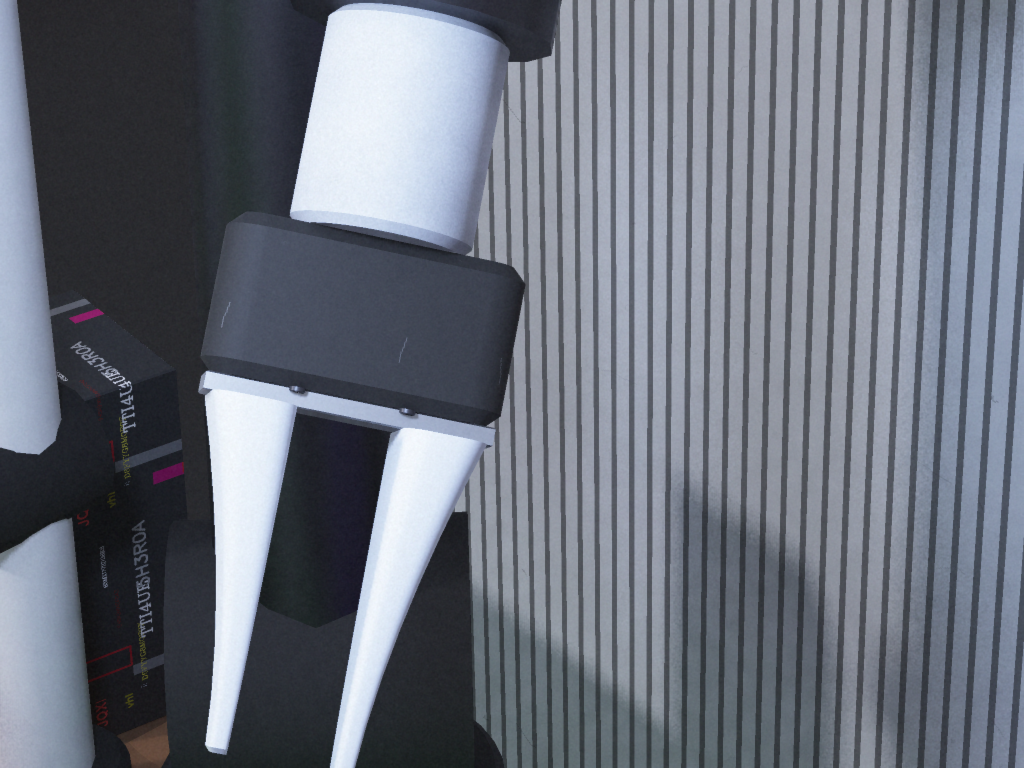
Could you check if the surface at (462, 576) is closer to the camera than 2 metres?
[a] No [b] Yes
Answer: b
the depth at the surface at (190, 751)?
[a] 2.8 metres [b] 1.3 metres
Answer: b
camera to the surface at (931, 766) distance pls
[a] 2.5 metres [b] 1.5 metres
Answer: b
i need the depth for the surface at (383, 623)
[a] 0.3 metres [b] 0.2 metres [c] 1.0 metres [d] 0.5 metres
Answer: c
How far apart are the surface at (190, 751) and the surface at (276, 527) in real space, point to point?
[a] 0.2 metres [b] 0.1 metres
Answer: b
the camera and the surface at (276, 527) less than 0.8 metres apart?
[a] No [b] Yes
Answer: a
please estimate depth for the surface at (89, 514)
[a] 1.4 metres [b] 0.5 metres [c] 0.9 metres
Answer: a
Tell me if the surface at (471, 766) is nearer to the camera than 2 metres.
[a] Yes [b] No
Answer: a
